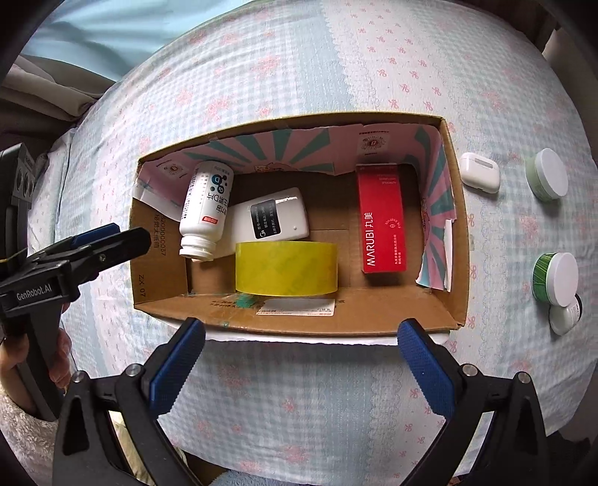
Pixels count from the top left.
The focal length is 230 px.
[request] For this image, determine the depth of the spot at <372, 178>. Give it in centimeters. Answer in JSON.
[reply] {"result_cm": 19.9}
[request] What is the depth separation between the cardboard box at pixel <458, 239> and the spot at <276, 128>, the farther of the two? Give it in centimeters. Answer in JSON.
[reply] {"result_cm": 3.1}
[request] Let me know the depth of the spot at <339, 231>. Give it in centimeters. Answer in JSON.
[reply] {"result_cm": 24.6}
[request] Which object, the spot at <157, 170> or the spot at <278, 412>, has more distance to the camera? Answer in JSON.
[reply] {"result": "spot at <278, 412>"}
